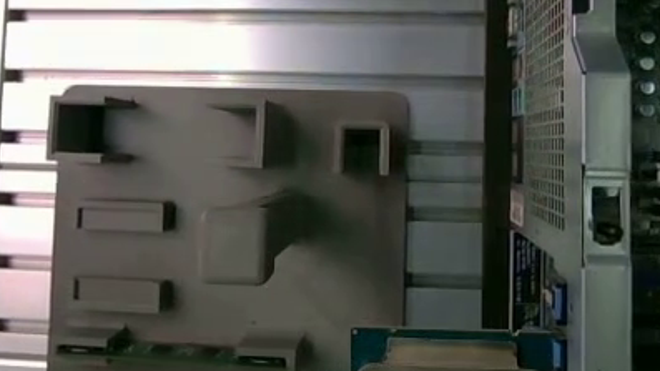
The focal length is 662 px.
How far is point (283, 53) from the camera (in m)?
0.41
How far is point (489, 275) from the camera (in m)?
0.37
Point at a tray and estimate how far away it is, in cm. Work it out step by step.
Pixel: (337, 258)
Edge pixels: (52, 259), (405, 267)
Size in the image = √((405 - 52)² + (267 - 259)²) = 353 px
Actual size ≈ 21.4 cm
Distance = focal length · actual size / size in the image = 662 · 21.4 / 353 = 40.1 cm
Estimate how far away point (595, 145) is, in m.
0.23
